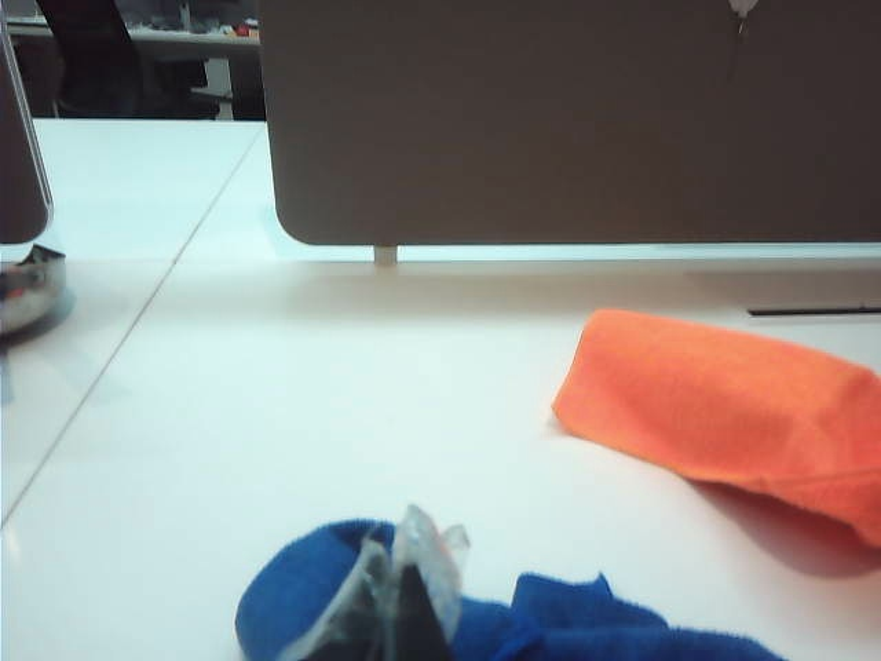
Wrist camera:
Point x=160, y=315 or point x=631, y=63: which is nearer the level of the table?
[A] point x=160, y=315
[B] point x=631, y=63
A
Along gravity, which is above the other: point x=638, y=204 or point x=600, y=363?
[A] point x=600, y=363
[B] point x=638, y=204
B
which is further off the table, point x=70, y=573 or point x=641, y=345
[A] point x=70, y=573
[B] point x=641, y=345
B
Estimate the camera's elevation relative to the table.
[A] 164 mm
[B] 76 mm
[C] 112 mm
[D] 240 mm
D
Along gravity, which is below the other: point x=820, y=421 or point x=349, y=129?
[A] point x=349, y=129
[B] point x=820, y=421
B
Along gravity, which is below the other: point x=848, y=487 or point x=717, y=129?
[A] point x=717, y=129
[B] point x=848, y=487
B
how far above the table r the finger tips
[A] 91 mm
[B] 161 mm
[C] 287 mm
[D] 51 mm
B
